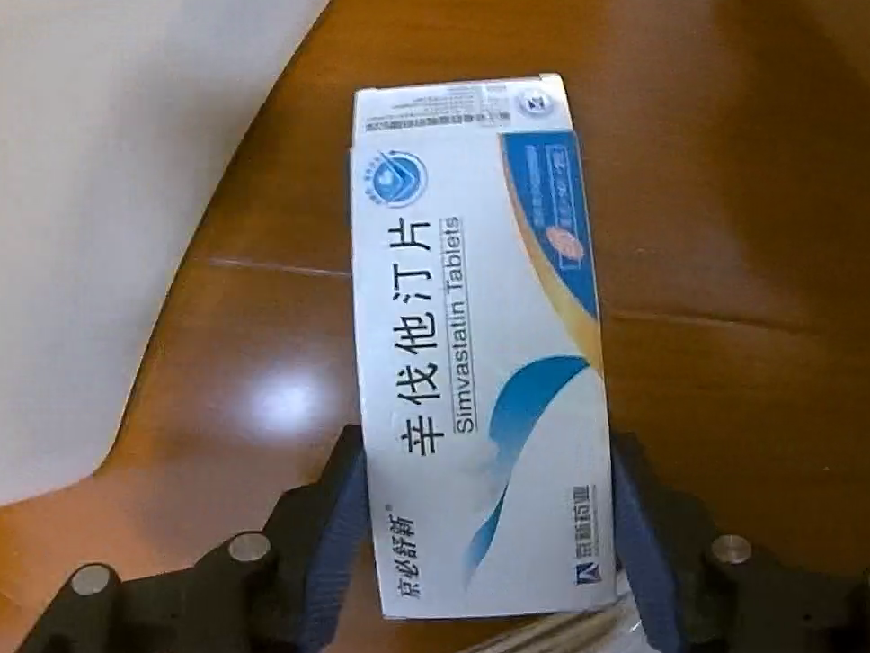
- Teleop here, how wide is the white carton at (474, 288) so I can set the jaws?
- Just about 2.2 inches.
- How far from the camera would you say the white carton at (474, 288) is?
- Maybe 5.0 inches.
